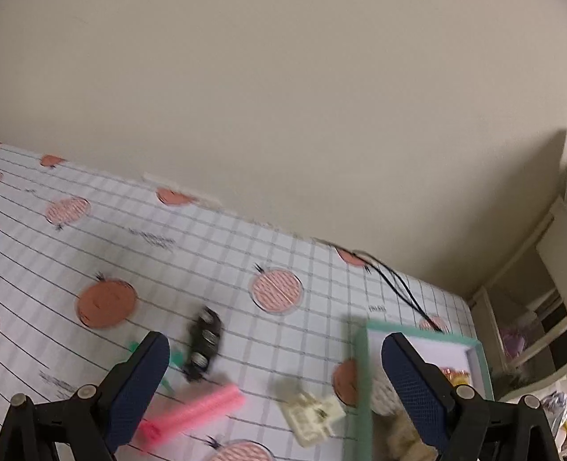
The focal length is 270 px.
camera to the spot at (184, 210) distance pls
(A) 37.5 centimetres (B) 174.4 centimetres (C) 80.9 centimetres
(A)
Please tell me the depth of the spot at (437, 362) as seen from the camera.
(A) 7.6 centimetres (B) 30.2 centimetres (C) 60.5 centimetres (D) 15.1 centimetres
(B)
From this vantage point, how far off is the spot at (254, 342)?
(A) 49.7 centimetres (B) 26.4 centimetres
(B)
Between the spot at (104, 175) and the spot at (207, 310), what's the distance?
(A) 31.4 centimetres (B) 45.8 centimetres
(A)
